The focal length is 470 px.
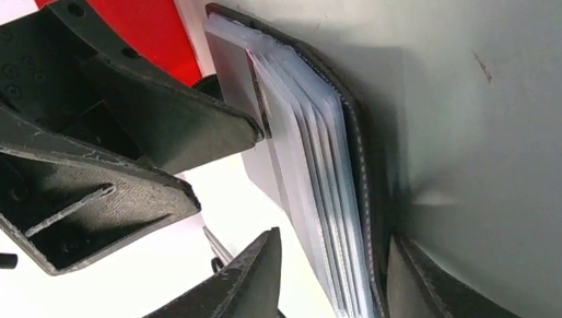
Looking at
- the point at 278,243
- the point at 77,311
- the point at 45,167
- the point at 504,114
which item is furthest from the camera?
the point at 77,311

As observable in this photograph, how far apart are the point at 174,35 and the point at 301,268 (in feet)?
0.585

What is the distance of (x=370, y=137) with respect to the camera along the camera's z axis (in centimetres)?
14.3

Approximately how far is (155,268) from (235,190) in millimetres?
504

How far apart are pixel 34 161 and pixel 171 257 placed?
26.79 inches

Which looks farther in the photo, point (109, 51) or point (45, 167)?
point (109, 51)

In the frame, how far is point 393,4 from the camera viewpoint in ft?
0.358

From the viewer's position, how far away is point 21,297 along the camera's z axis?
776 millimetres

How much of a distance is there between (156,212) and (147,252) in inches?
26.98

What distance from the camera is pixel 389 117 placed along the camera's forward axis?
0.129 meters

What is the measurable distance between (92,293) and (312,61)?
777 mm

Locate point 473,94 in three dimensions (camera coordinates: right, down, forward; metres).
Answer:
(0.040, -0.013, 0.094)

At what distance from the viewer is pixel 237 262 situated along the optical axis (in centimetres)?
11.3

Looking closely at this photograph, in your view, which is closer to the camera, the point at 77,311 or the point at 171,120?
the point at 171,120

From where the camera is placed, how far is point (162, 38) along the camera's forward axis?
0.333m

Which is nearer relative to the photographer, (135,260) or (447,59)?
(447,59)

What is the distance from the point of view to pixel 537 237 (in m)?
0.091

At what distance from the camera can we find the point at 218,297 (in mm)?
91

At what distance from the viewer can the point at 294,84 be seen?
0.149 m

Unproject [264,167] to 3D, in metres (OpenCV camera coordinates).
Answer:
(-0.008, 0.005, 0.237)

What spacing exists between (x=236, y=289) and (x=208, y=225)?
2.269 feet

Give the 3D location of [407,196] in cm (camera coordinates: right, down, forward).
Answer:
(3.7, 1.1, 13.6)

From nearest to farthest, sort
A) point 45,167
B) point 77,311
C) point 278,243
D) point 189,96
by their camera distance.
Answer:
point 278,243, point 45,167, point 189,96, point 77,311
